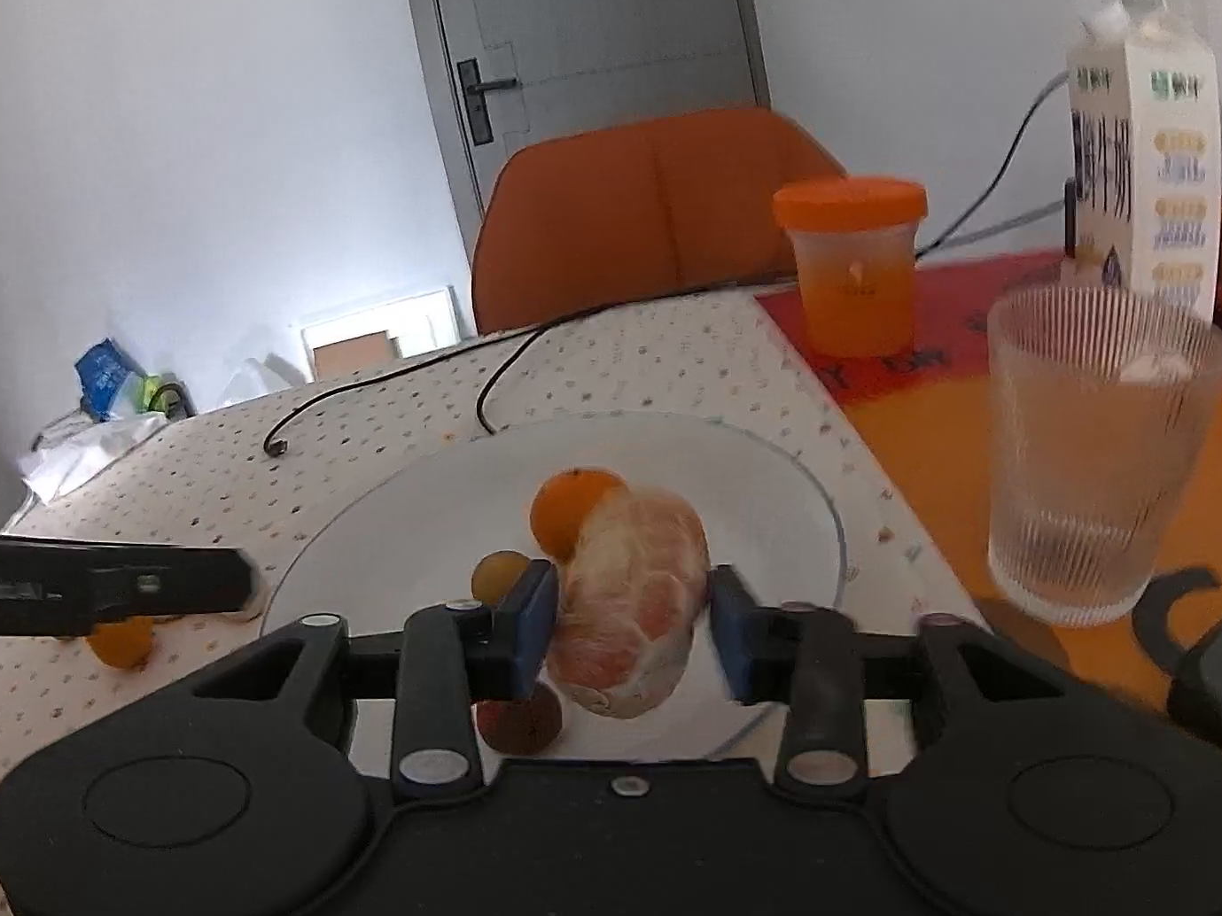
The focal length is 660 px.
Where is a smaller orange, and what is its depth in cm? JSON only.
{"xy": [569, 495], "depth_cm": 25.1}
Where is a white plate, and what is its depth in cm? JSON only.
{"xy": [407, 547], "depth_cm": 26.6}
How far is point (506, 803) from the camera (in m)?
0.05
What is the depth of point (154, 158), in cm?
143.3
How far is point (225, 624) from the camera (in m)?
0.27
